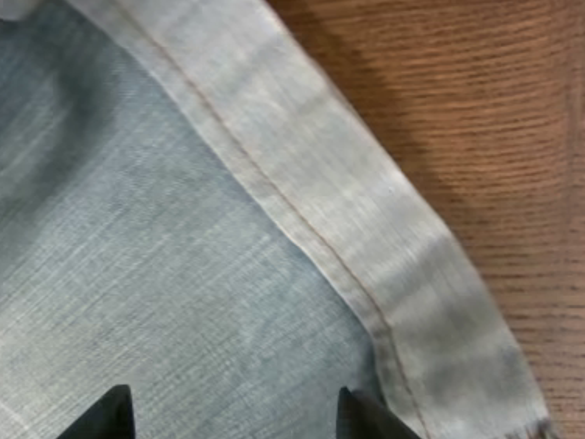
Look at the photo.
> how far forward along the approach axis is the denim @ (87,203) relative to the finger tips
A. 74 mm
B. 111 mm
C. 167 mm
A
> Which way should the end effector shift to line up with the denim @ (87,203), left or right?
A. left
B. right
A
